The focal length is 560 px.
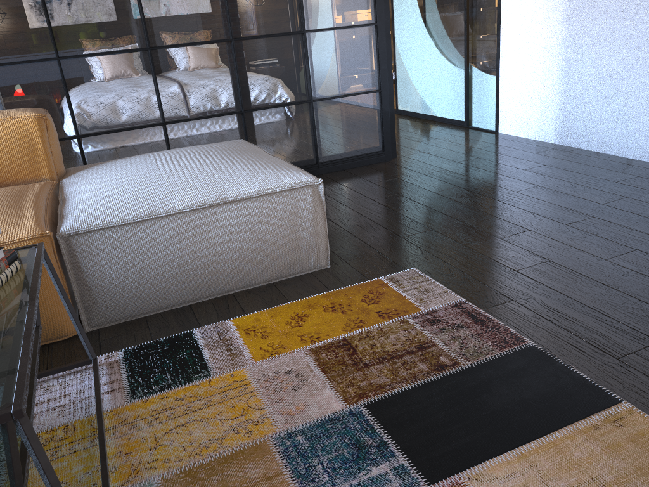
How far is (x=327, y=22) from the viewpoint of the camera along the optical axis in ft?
10.3

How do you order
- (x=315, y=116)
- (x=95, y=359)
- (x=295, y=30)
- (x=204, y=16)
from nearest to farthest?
(x=95, y=359)
(x=204, y=16)
(x=295, y=30)
(x=315, y=116)

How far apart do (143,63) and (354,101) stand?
1.21 meters

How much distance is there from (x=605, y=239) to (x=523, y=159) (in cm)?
128

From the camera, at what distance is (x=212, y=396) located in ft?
4.65

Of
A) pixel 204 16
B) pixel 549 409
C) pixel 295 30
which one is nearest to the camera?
pixel 549 409

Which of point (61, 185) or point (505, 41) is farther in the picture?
point (505, 41)

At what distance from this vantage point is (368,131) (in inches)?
136

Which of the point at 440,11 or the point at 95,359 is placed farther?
the point at 440,11

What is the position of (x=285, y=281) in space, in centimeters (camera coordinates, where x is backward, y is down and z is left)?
(-204, 12, 14)

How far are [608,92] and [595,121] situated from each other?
180 mm

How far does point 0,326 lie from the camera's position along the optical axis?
1.00 m

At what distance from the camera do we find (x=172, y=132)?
300 centimetres

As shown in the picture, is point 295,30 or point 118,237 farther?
point 295,30

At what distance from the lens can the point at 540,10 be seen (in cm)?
343

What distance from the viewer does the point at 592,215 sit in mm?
2346

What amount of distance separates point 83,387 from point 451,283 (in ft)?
3.84

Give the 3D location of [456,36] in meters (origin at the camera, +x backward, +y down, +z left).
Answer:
(-4.20, -1.58, -0.99)

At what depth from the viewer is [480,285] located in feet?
6.11

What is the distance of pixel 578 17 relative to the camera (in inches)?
126

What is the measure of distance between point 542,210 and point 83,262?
1.86 metres

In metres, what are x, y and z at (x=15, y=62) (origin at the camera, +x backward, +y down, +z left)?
(-2.61, -0.86, 1.44)

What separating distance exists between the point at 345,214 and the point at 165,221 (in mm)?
1071
